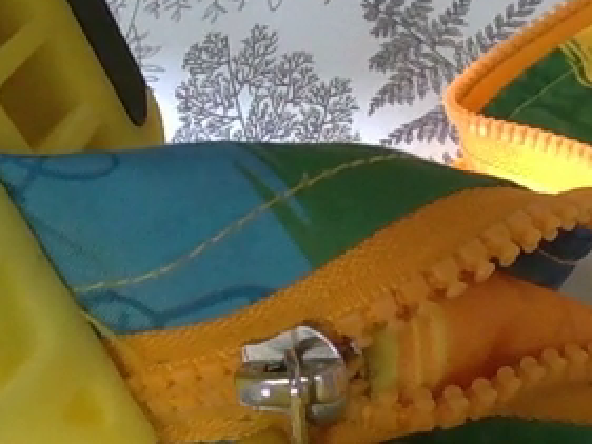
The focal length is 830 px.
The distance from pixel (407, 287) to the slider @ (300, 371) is 1.3 cm.
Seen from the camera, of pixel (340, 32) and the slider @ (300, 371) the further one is pixel (340, 32).
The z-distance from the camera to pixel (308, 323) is 8.1 cm.
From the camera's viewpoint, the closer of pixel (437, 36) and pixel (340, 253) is pixel (340, 253).
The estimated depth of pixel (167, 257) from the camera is 8.0 cm.
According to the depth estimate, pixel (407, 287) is 8.1 cm from the camera.
